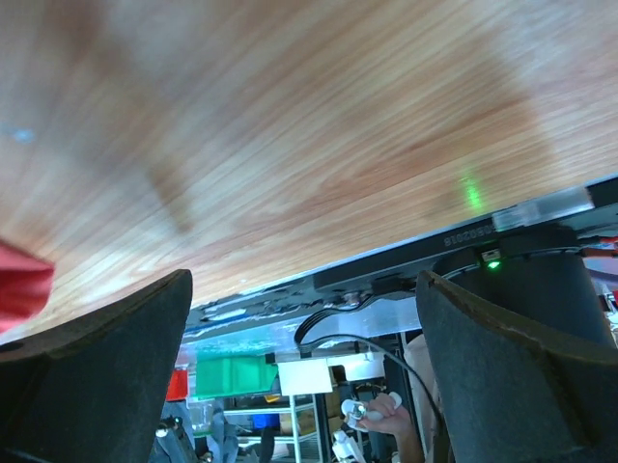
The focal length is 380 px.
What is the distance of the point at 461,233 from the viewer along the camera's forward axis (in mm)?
168

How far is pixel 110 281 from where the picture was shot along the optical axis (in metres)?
0.182

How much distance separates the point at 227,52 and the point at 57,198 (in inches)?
2.76

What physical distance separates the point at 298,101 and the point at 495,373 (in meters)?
0.077

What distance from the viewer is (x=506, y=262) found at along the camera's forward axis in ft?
0.518

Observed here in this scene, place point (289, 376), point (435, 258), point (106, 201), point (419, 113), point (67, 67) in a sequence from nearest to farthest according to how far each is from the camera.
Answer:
point (67, 67) < point (419, 113) < point (106, 201) < point (435, 258) < point (289, 376)

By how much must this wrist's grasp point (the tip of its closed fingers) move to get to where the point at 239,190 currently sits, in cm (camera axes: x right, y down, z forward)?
(-1.3, -3.1, -3.9)

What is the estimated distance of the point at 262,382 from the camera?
88.3 cm

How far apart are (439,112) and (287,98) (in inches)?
1.41

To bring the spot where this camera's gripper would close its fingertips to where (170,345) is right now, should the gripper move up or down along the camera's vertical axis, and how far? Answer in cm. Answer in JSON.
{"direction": "down", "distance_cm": 2.0}

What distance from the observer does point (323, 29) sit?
6.1cm

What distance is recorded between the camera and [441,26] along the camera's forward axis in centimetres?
6.3

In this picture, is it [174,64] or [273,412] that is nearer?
[174,64]

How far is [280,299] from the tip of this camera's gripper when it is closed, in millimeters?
128

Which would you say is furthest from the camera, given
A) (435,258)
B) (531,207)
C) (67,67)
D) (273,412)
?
(273,412)

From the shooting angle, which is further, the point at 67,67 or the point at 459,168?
the point at 459,168

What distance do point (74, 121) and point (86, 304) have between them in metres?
0.183

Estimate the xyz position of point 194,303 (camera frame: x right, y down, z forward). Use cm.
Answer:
(-7.7, 5.1, 25.8)

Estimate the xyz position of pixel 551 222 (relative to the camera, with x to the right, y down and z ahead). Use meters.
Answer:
(0.107, -0.003, 0.162)

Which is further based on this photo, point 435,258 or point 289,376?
point 289,376

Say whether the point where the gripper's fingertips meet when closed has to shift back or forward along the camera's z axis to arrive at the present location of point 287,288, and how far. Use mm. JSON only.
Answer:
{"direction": "forward", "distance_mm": 100}

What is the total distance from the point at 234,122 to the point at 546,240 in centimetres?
14.5

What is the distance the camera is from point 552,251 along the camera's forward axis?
160mm

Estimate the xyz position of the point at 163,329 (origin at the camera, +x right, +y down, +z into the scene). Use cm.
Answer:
(-4.6, 3.2, 12.1)

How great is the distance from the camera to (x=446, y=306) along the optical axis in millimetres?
118

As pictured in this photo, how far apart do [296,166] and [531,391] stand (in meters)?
0.073

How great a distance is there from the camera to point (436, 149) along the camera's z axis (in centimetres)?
10.2
